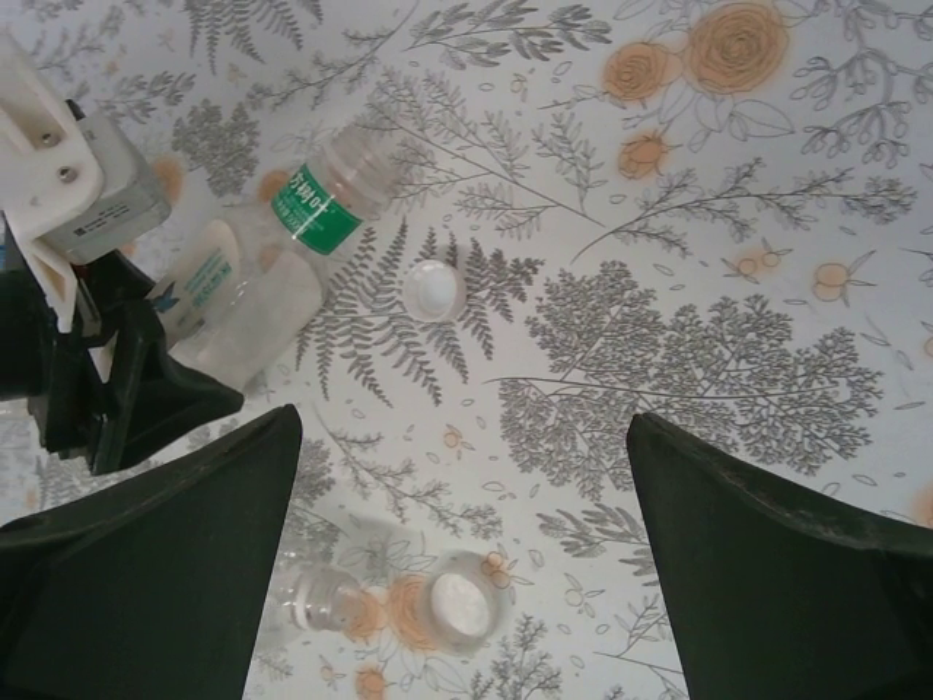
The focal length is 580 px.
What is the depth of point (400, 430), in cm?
30.6
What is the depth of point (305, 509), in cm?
33.4
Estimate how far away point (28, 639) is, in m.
0.060
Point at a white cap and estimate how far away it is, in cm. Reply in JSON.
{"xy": [435, 289], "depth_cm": 29.2}
